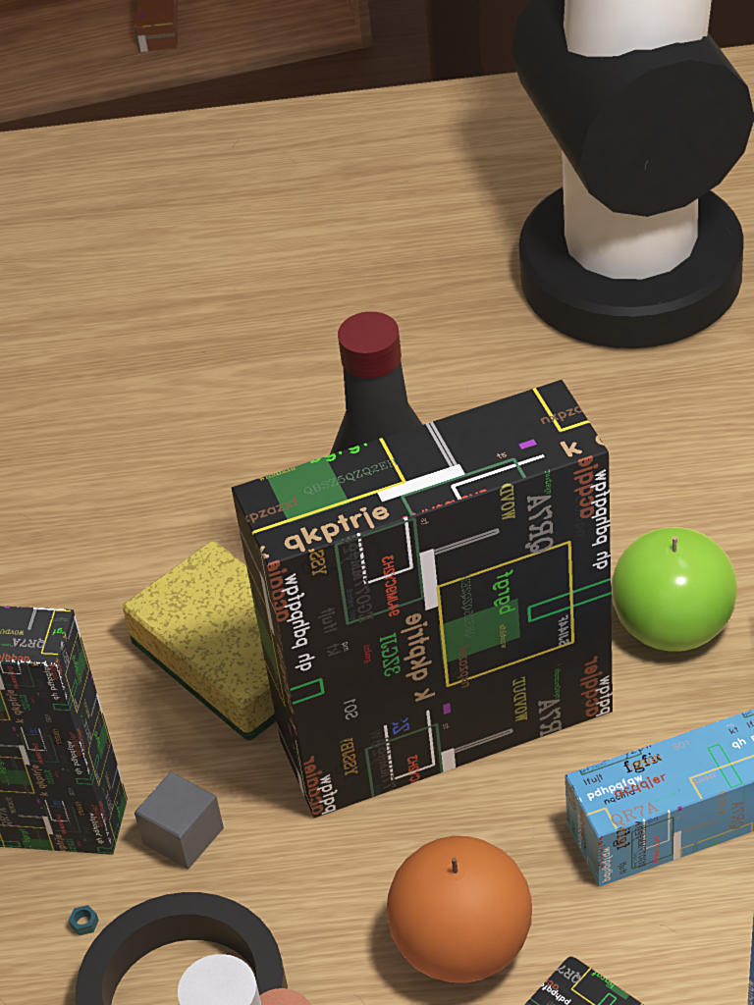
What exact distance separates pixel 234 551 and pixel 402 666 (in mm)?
226

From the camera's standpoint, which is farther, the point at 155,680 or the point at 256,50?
the point at 256,50

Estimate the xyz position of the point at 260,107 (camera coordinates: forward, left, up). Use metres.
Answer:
(1.607, 0.084, 0.284)

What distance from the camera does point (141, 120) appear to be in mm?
1609

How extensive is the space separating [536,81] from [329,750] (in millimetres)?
441

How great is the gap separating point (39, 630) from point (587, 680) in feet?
0.969

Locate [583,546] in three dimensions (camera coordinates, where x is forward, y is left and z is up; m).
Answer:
(1.103, -0.102, -0.022)

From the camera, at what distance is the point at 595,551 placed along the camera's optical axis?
110.9cm

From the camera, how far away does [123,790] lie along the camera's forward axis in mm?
1187

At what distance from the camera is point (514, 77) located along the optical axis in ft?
5.268

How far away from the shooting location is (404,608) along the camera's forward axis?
1.087 m

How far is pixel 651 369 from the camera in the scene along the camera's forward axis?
1.388 m

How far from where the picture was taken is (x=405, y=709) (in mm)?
1142

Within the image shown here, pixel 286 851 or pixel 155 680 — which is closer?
pixel 286 851

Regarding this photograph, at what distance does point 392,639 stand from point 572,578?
0.097 metres

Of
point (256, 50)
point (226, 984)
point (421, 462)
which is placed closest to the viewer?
point (226, 984)

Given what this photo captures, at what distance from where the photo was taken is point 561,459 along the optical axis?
1.060 m
